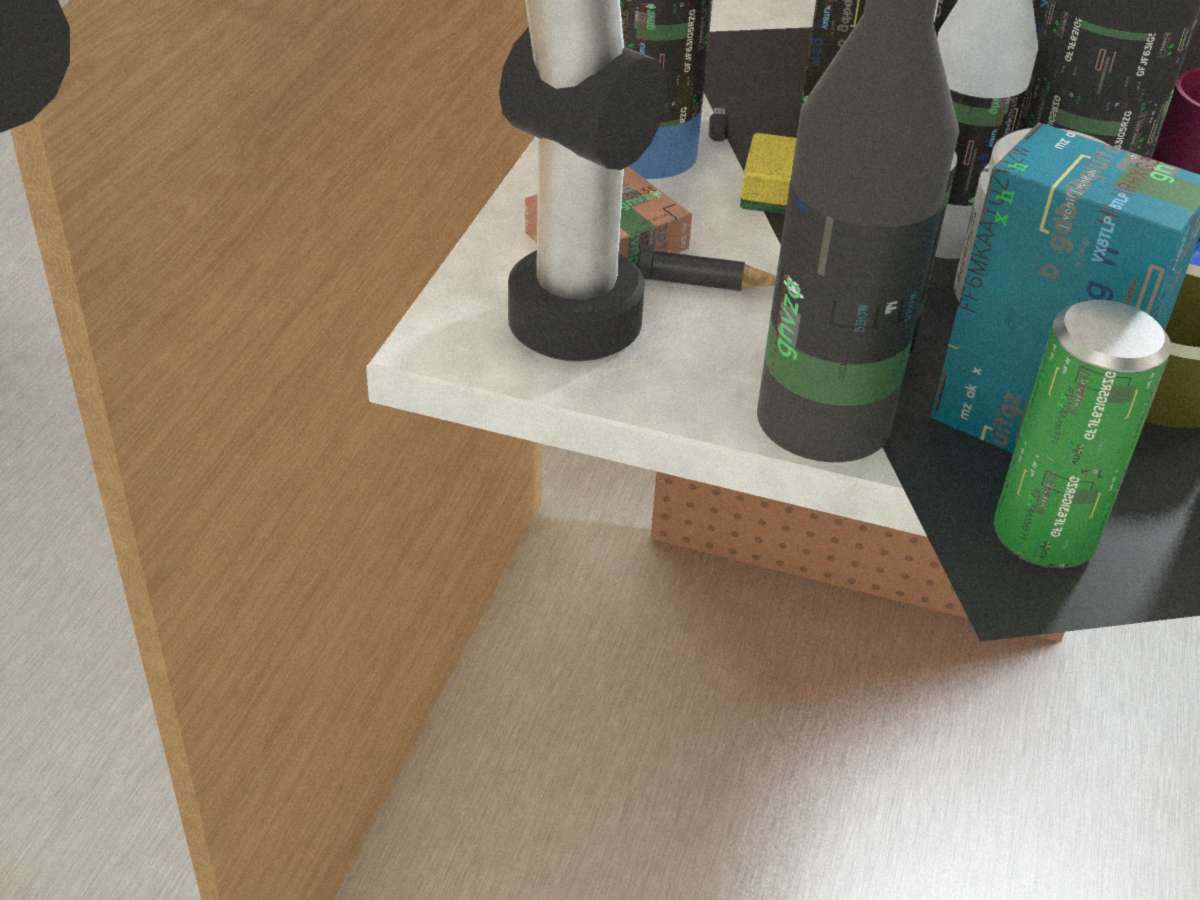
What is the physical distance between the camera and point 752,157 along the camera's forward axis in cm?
98.5

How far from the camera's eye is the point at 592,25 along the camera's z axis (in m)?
0.723

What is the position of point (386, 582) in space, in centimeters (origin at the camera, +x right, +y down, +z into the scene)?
(-22.4, 13.9, 152.8)

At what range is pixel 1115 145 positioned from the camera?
35.81 inches

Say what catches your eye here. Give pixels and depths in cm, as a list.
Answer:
- can [1080, 431]: 67.7 cm
- plug [718, 125]: 105.1 cm

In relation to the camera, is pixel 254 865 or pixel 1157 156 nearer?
pixel 1157 156

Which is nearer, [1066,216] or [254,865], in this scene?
[1066,216]

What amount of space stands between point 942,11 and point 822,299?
0.386 m

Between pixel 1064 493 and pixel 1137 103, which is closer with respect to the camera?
pixel 1064 493

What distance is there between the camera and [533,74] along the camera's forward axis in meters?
0.760

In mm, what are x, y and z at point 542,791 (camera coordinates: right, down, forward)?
(-68, 405, 1727)

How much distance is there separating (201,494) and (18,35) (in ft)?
1.883

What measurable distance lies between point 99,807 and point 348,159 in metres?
0.899

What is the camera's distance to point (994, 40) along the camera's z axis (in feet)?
2.812

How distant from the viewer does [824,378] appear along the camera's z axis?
75.8 cm

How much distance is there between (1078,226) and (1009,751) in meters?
1.224

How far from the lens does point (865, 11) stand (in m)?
0.663

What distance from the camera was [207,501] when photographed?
1088 mm
